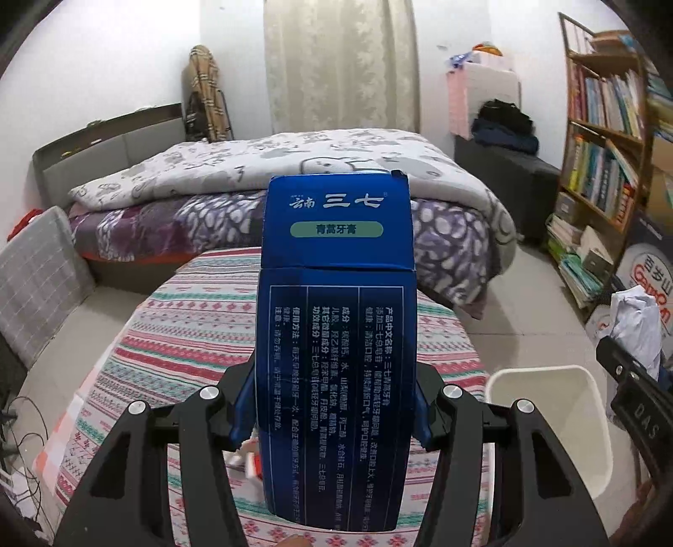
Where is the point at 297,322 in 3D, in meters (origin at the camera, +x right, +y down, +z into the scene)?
(-0.011, 0.014, 0.082)

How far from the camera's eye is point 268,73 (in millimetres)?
1900

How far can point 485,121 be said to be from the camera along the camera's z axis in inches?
49.94

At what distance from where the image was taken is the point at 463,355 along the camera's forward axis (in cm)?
31.5

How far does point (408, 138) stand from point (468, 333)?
1.062m

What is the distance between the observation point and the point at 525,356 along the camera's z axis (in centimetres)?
56.0

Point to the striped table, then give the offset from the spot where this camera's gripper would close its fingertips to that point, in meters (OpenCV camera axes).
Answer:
[177, 337], offset (-0.250, 0.059, 0.229)

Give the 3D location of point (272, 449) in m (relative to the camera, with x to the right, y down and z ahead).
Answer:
(-0.021, 0.059, 0.075)

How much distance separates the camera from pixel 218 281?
1.528ft

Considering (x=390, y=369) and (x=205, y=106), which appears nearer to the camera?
(x=390, y=369)

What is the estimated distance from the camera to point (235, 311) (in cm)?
39.3

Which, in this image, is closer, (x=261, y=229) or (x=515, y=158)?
(x=261, y=229)

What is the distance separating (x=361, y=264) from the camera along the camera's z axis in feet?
0.274

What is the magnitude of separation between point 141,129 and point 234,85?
1166mm

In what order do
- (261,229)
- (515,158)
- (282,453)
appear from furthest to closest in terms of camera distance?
1. (515,158)
2. (261,229)
3. (282,453)

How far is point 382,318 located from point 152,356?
40.4cm

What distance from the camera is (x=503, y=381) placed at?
27.3cm

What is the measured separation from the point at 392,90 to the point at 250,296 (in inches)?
92.47
